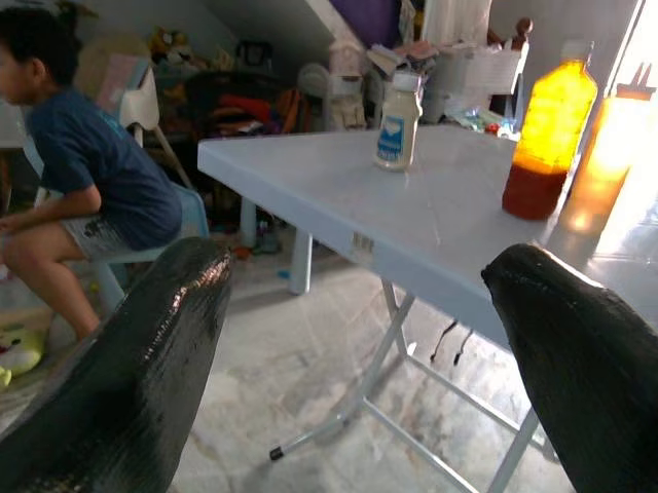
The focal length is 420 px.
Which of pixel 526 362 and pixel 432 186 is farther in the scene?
pixel 432 186

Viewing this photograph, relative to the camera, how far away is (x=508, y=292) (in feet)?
0.307

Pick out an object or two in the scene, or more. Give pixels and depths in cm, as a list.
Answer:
- small white bottle (398, 119): 61.4 cm
- orange bottle (547, 128): 47.4 cm

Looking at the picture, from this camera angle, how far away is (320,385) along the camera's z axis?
1.229 metres

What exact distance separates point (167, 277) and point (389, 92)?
59.3 cm

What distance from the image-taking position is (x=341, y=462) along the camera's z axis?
3.330 feet

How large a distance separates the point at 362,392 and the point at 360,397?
0.014 meters

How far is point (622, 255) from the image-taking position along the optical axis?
0.443 meters

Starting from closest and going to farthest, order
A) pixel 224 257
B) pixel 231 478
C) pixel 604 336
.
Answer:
pixel 604 336 → pixel 224 257 → pixel 231 478

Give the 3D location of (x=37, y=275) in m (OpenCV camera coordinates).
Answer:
(-0.773, 0.094, 1.103)

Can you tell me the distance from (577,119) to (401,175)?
0.796 ft

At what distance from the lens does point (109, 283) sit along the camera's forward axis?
1.320 m

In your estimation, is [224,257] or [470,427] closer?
[224,257]

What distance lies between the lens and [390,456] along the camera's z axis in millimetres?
1041

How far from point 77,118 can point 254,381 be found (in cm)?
86.7

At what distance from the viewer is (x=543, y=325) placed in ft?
0.265

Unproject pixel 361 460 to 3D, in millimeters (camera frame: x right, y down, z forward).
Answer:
(79, 541, 1022)

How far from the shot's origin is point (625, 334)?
65mm
